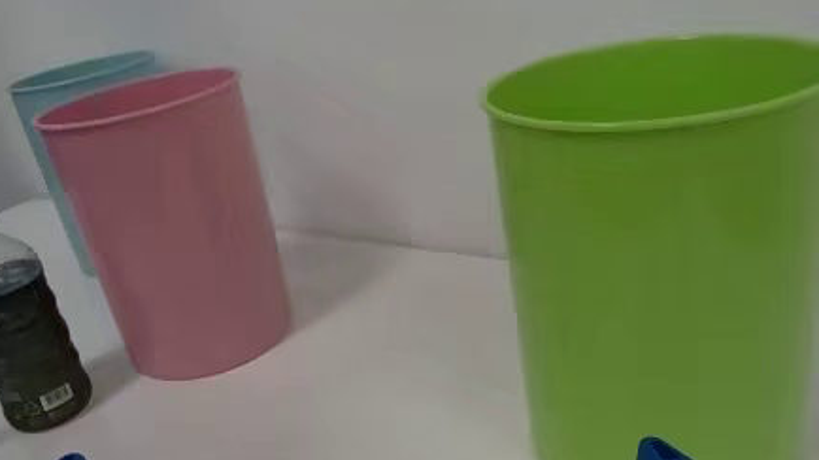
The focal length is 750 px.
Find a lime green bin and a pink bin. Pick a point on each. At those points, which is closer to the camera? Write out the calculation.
Lime green bin: at (668, 272), depth ≈ 30.1 cm
Pink bin: at (170, 215), depth ≈ 51.9 cm
Compare the depths: 30.1 < 51.9
Answer: lime green bin
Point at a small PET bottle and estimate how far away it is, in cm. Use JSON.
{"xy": [19, 319], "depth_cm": 51.2}
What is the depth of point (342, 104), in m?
0.679
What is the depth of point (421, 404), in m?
0.493
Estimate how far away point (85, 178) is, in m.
0.502
